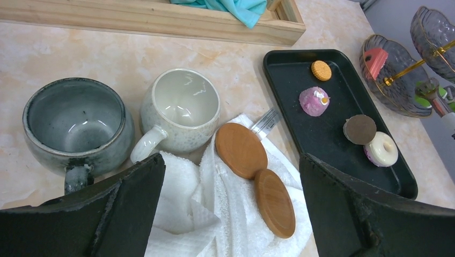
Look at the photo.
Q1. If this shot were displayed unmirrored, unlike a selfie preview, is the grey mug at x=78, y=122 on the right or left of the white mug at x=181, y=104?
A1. left

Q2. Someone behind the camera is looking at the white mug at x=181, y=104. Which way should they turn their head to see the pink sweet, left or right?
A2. right

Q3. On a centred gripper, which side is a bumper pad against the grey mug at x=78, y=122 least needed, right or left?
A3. right

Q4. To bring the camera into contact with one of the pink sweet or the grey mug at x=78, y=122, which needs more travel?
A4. the pink sweet

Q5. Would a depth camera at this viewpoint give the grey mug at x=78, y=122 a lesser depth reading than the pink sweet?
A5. yes

